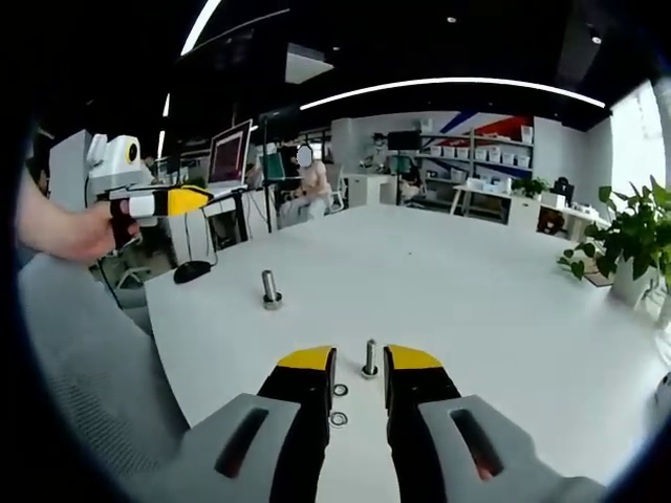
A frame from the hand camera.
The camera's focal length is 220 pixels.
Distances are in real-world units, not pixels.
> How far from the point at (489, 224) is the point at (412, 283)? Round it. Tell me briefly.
Estimated: 72 cm.
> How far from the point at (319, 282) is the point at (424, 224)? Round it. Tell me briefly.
Estimated: 58 cm.
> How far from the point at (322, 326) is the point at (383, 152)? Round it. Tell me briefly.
Estimated: 461 cm.
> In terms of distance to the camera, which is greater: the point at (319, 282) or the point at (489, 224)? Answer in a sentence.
The point at (489, 224) sits farther back.
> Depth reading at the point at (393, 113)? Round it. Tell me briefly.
Somewhere near 434 cm.
